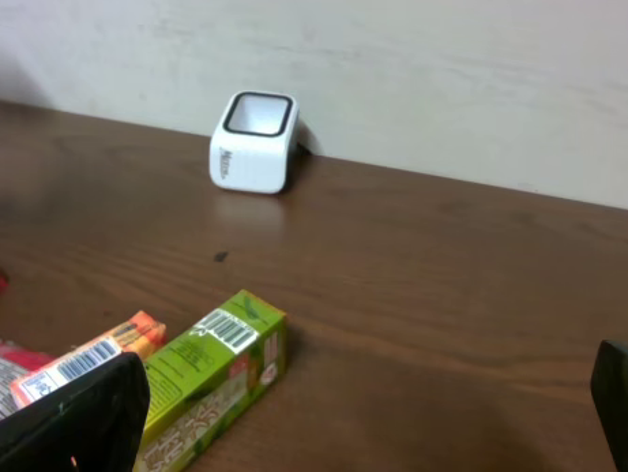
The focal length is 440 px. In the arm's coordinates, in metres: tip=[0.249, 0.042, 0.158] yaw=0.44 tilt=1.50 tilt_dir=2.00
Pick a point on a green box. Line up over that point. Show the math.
Green box: at (215, 369)
Where the gripper would land: below the image
Offset right in the image ~ -0.065 m
Offset up in the image ~ 0.096 m
Image right, in the arm's axes = (cos(yaw), sin(yaw)) = (cos(0.44), sin(0.44)) = (0.905, 0.426)
Image up, in the arm's axes = (-sin(yaw), cos(yaw)) = (-0.426, 0.905)
Move = offset right * image right + offset up * image up = -0.065 * (0.905, 0.426) + 0.096 * (-0.426, 0.905) = (-0.100, 0.059) m
Goal = tip + move = (0.249, 0.042) + (-0.100, 0.059) = (0.149, 0.101) m
Distance to move = sqrt((-0.100)**2 + 0.059**2) = 0.116 m
Lined up to begin with (within 0.02 m)? 0.116 >= 0.02, so no
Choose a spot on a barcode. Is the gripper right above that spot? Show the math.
Barcode: at (100, 349)
Where the gripper would land: below the image
Offset right in the image ~ -0.127 m
Offset up in the image ~ 0.102 m
Image right, in the arm's axes = (cos(yaw), sin(yaw)) = (cos(0.44), sin(0.44)) = (0.905, 0.426)
Image up, in the arm's axes = (-sin(yaw), cos(yaw)) = (-0.426, 0.905)
Move = offset right * image right + offset up * image up = -0.127 * (0.905, 0.426) + 0.102 * (-0.426, 0.905) = (-0.158, 0.038) m
Goal = tip + move = (0.249, 0.042) + (-0.158, 0.038) = (0.091, 0.080) m
Distance to move = sqrt((-0.158)**2 + 0.038**2) = 0.163 m
Lined up (within 0.02 m)? 0.163 >= 0.02, so no
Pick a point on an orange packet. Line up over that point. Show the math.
Orange packet: at (136, 336)
Where the gripper would land: below the image
Offset right in the image ~ -0.115 m
Offset up in the image ~ 0.116 m
Image right, in the arm's axes = (cos(yaw), sin(yaw)) = (cos(0.44), sin(0.44)) = (0.905, 0.426)
Image up, in the arm's axes = (-sin(yaw), cos(yaw)) = (-0.426, 0.905)
Move = offset right * image right + offset up * image up = -0.115 * (0.905, 0.426) + 0.116 * (-0.426, 0.905) = (-0.153, 0.056) m
Goal = tip + move = (0.249, 0.042) + (-0.153, 0.056) = (0.096, 0.098) m
Distance to move = sqrt((-0.153)**2 + 0.056**2) = 0.163 m
Lined up to begin with (within 0.02 m)? 0.163 >= 0.02, so no
